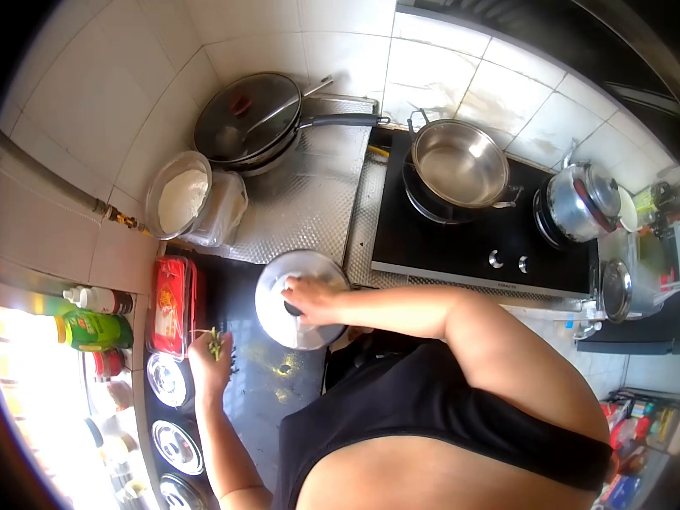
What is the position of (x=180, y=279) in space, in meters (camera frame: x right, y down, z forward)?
(-0.359, 0.056, 0.502)

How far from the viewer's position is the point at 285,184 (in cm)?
64.2

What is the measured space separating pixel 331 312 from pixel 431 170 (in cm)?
41.1

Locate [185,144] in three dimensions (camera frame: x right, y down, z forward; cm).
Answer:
(-44.1, -29.8, 58.6)

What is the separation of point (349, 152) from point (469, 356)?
0.577 metres

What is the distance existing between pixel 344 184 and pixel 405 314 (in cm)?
38.6

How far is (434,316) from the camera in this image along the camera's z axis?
33.6cm

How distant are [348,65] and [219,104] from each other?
345 mm

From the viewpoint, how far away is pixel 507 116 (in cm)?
51.6

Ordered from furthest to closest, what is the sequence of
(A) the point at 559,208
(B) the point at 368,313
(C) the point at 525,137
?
1. (C) the point at 525,137
2. (A) the point at 559,208
3. (B) the point at 368,313

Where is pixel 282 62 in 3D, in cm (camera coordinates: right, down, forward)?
(-16.5, -48.4, 52.2)

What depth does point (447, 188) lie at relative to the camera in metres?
0.581

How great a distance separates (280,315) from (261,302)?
49 millimetres

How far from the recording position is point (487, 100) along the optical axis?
487 mm

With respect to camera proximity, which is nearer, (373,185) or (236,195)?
(236,195)

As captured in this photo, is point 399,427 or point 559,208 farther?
point 559,208

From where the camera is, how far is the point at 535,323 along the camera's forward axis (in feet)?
3.991

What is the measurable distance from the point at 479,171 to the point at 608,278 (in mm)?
626

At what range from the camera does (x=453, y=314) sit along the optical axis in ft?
0.999

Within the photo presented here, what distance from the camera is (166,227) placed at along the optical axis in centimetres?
46.7

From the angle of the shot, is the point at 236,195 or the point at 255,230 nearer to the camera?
the point at 236,195

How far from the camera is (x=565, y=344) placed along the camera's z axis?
116.8 cm

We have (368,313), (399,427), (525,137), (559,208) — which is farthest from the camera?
(525,137)
